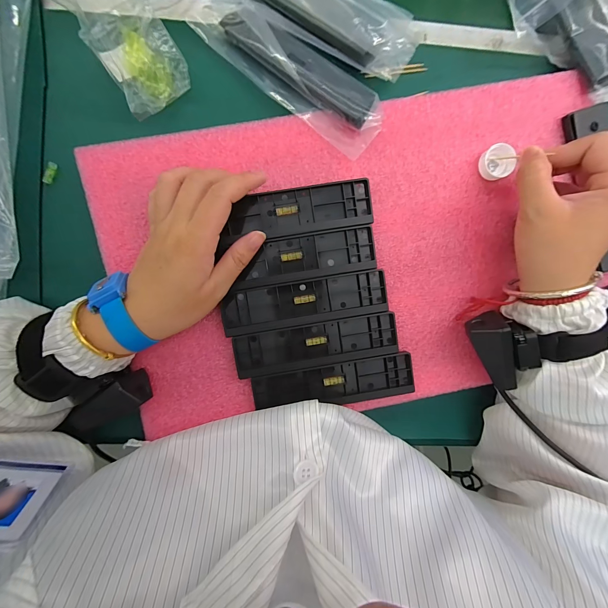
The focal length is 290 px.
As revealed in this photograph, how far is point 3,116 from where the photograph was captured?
0.261 meters

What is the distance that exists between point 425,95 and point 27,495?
468 millimetres

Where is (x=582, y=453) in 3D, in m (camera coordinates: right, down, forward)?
(0.247, 0.132, 0.255)

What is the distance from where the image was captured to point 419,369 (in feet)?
0.984

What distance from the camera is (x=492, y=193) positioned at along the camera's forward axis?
0.942ft

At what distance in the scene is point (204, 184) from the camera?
223mm

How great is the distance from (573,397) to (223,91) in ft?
1.387

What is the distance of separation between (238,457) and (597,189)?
34.0 centimetres

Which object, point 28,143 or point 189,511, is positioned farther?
point 28,143

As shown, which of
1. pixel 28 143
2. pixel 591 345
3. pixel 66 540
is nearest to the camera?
pixel 66 540

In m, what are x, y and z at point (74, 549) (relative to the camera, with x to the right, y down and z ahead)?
(-0.138, 0.148, 0.174)

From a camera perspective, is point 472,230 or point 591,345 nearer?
point 591,345

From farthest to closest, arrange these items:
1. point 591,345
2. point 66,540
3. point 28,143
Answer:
point 28,143 → point 591,345 → point 66,540

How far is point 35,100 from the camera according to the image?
0.272 m

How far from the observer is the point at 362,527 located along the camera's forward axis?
0.211m

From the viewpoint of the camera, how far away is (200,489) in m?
0.218

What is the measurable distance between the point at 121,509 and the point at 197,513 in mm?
51

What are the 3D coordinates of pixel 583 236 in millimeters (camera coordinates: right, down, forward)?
(208, -51, 214)

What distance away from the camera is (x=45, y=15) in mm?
265

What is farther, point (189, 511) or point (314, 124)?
point (314, 124)

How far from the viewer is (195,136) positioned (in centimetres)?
26.4

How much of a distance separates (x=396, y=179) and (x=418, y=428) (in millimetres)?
300

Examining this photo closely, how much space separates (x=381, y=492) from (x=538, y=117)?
0.379m
